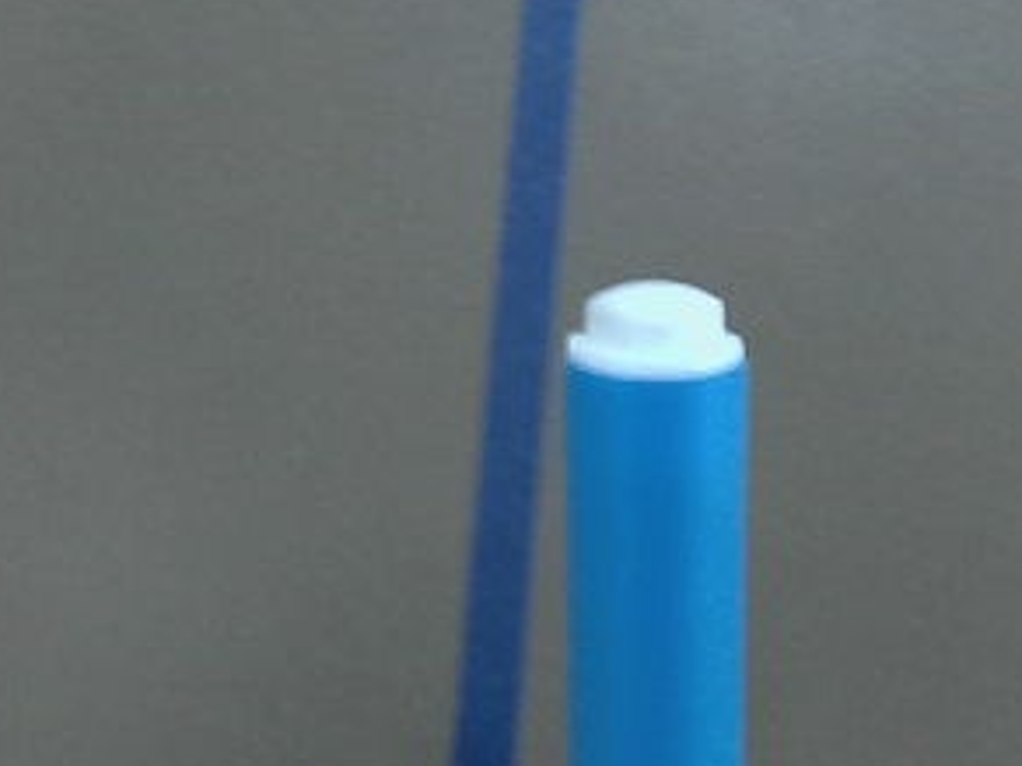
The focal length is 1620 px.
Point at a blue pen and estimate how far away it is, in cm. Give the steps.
Position in the image: (656, 362)
Opposite edges: (572, 645), (743, 645)
Size in pixels = 743 - 572 = 171 px
Actual size ≈ 1.8 cm
Depth = focal length × actual size / size in pixels = 1620 × 1.8 / 171 = 17.1 cm
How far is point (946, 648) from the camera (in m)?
0.253
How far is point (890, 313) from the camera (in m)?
0.265
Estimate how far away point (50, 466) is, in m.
0.262
